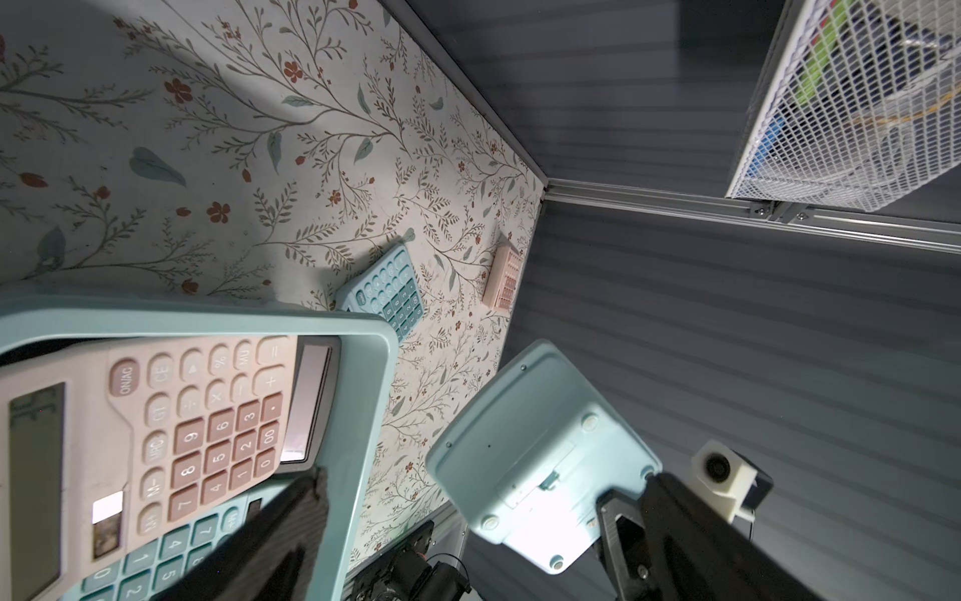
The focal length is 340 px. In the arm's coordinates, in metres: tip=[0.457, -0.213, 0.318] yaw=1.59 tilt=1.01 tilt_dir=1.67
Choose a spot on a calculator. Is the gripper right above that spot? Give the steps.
Calculator: pixel (382, 293)
Where the gripper would land: (132, 284)
Gap right in the image ≈ 0.202 m
Gap up in the image ≈ -0.069 m
Image right, in the arm's axes = (cos(yaw), sin(yaw)) = (cos(1.59), sin(1.59)) = (-0.019, 1.000)
Image up, in the arm's axes = (-sin(yaw), cos(yaw)) = (-1.000, -0.019)
Move = gap right × image right + gap up × image up = 0.202 × (-0.019, 1.000) + (-0.069) × (-1.000, -0.019) = (0.065, 0.203) m
New position = tip + move = (0.457, -0.213) + (0.065, 0.203) = (0.522, -0.010) m
Length of the move = √(0.065² + 0.203²) = 0.213 m
Lined up (within 0.02 m)? 0.213 ≥ 0.02, so no
